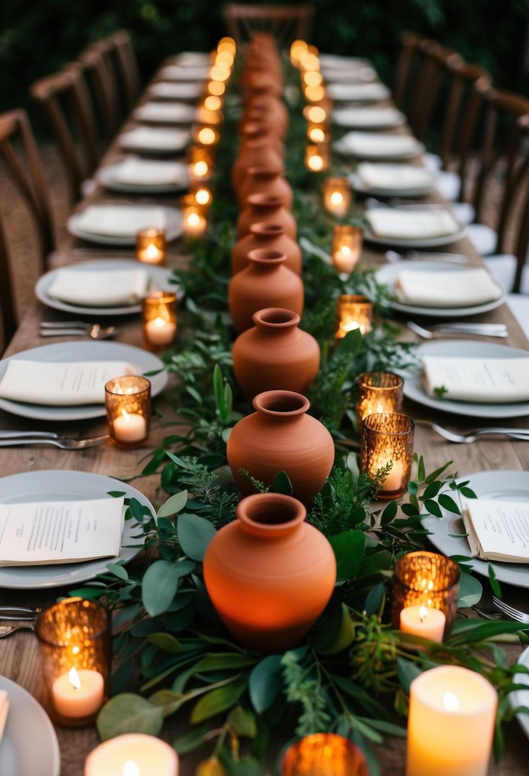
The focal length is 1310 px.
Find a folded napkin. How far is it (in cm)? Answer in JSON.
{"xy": [446, 288], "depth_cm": 225.8}
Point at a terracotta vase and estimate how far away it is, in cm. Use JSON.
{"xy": [269, 574], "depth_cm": 131.0}
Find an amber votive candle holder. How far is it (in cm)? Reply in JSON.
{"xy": [75, 660], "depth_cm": 133.6}
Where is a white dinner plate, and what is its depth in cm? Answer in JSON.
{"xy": [103, 266], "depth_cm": 238.4}
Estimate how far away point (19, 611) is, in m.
1.47
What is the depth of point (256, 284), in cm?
188.5
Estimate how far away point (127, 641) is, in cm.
139.9
